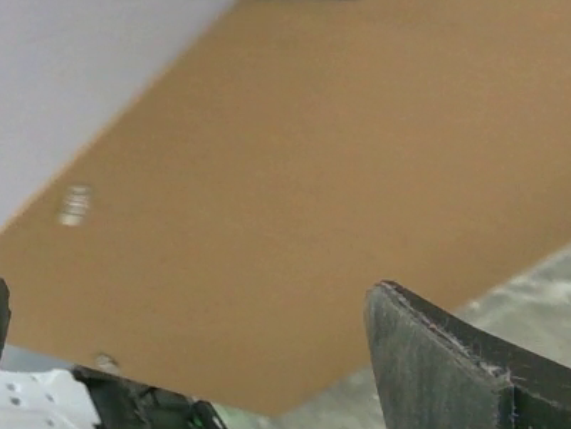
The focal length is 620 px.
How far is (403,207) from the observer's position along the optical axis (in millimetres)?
345

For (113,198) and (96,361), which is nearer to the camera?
(113,198)

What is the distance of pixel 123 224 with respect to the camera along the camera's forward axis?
280 mm

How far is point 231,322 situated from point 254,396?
0.362 ft

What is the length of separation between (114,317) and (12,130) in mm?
328

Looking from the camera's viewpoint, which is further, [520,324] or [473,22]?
[520,324]

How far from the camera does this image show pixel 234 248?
321mm

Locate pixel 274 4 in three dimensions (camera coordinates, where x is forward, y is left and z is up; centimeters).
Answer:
(22.4, 0.5, 7.6)

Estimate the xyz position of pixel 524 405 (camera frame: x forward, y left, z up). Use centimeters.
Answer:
(7.9, -2.9, -2.3)

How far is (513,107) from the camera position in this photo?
12.28 inches

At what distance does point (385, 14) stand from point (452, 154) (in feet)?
0.33

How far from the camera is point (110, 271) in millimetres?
300

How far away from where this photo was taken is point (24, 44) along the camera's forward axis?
0.53m

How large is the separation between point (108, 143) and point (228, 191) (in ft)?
0.22

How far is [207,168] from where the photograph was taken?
0.27 metres

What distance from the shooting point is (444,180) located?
0.34 meters

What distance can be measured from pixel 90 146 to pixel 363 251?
0.18 m

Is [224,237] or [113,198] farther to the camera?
[224,237]

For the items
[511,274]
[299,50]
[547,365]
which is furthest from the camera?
[511,274]

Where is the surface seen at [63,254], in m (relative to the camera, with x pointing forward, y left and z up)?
(0.281, 0.105, -0.019)

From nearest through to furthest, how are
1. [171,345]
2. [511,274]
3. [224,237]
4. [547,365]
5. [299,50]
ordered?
[547,365], [299,50], [224,237], [171,345], [511,274]

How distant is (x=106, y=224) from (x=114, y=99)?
0.38m

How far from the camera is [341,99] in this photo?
0.27 m
